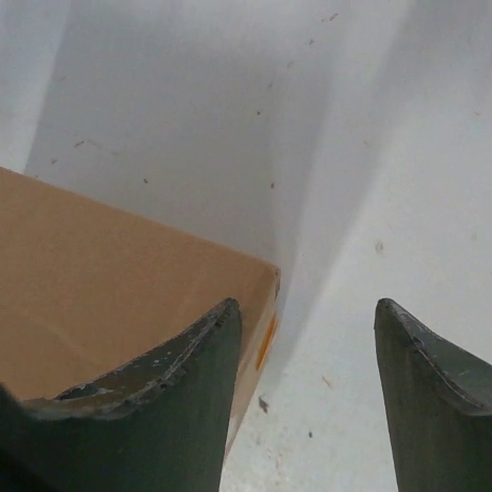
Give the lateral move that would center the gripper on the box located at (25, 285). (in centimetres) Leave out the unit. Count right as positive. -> -9.7
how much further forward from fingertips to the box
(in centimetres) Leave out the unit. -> 1.0
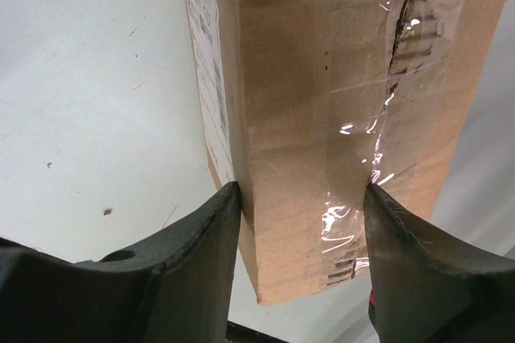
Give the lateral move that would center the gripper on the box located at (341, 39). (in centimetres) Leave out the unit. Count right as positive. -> 1.2
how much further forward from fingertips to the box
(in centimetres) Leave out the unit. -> 1.4
